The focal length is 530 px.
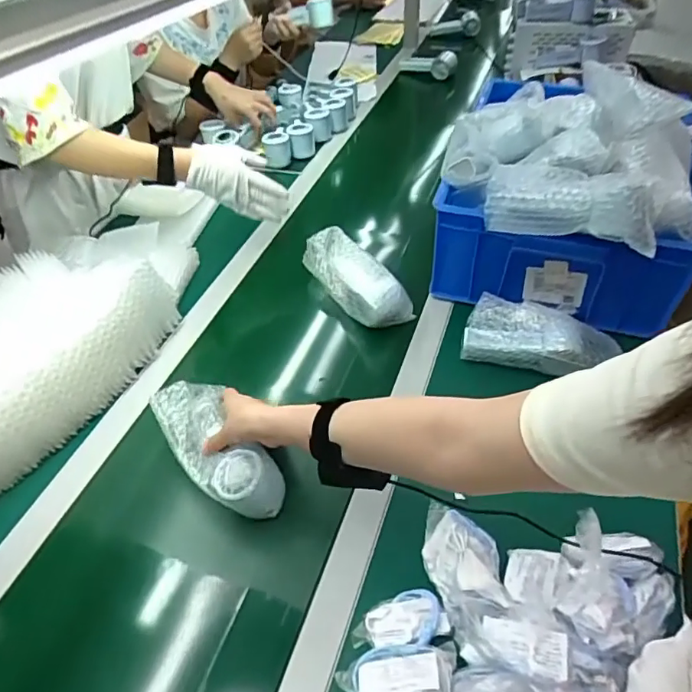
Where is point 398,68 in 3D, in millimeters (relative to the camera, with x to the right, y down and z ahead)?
(139, -736, 1409)

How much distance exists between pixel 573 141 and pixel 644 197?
124 millimetres

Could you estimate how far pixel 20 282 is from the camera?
2.378 ft

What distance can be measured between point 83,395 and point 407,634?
1.553ft

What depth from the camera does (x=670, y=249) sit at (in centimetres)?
62.9

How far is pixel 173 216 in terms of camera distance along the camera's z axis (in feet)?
3.313

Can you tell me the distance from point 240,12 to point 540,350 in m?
1.265

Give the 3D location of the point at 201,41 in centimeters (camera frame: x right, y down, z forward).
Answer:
(-34.5, -72.8, 127.1)

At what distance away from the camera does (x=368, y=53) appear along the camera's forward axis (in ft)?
5.149

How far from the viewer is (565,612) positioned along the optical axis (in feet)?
1.556

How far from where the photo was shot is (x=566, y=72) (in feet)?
3.908

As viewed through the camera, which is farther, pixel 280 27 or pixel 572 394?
pixel 280 27

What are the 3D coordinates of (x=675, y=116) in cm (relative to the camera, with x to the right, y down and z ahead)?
(43.7, -30.4, 70.4)

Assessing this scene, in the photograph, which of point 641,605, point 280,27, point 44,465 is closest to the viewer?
point 641,605

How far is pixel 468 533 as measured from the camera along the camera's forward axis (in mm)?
557

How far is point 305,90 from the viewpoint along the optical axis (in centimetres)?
128.7

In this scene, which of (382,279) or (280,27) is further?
(280,27)

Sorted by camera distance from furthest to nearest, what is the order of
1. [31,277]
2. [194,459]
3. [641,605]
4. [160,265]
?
1. [160,265]
2. [31,277]
3. [194,459]
4. [641,605]

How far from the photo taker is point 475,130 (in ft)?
2.313

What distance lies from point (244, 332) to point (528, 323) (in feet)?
1.848

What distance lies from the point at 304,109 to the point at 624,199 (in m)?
0.844

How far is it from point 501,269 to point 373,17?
1301 mm

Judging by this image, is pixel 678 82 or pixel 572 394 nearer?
pixel 572 394
